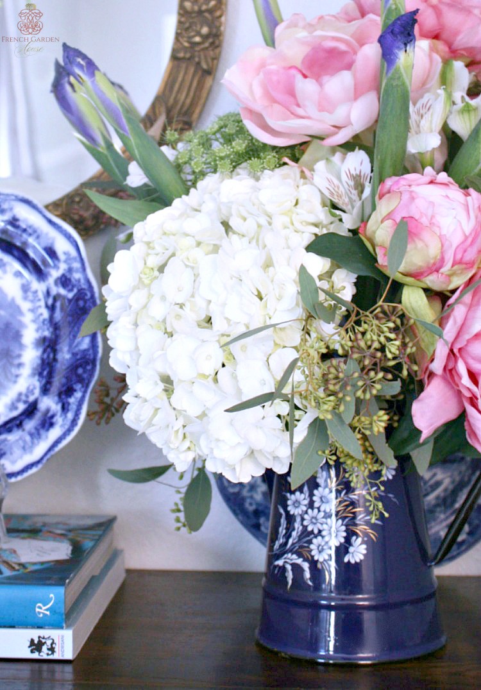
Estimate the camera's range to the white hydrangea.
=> 731 mm
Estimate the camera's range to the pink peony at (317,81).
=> 772 mm
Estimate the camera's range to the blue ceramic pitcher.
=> 802 mm
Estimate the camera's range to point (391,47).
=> 706 mm
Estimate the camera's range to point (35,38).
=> 1041 mm
